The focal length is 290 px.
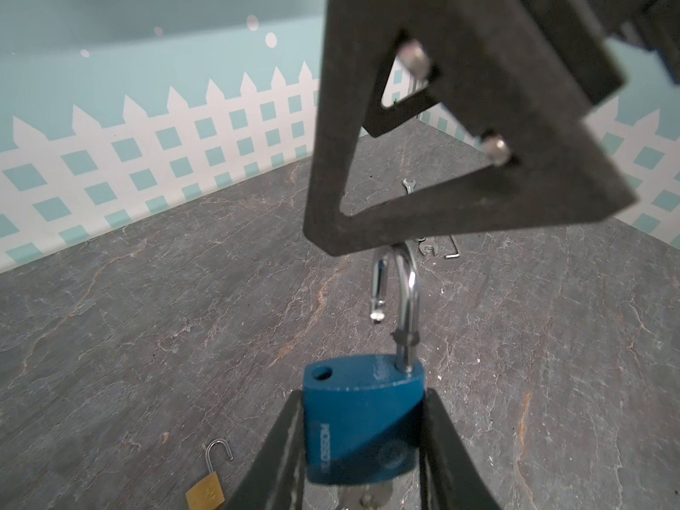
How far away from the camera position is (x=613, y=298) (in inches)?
14.71

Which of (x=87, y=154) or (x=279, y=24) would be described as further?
(x=279, y=24)

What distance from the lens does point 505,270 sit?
1.346ft

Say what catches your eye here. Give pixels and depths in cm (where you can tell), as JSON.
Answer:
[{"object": "silver key", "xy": [365, 498]}, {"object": "blue padlock", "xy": [361, 423], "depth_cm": 8.4}]

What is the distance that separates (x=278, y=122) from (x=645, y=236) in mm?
701

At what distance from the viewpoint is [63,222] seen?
0.47m

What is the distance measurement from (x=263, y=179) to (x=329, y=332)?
338 mm

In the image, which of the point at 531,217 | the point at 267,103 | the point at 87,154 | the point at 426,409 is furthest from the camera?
the point at 267,103

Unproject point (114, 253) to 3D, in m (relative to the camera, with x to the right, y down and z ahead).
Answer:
(-0.330, -0.002, 0.443)

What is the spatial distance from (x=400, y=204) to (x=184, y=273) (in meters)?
0.41

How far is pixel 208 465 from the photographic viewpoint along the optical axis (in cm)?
26.8

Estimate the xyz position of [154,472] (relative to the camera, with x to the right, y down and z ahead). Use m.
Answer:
(-0.164, 0.181, 0.272)

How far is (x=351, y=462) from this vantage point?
0.283 ft

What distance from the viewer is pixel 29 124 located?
15.41 inches

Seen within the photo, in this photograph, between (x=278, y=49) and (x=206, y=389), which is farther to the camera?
(x=278, y=49)

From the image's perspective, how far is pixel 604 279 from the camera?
394 mm

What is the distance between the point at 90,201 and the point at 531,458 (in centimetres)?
66.4

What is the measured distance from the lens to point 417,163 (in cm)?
60.1
